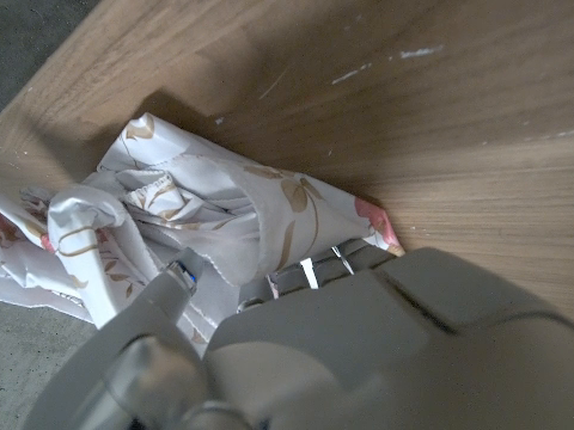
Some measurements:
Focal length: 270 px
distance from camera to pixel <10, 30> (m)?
0.658 meters
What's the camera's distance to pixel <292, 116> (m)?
0.141 meters
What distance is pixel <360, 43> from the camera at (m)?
0.104 meters
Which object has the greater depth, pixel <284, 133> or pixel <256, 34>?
pixel <284, 133>
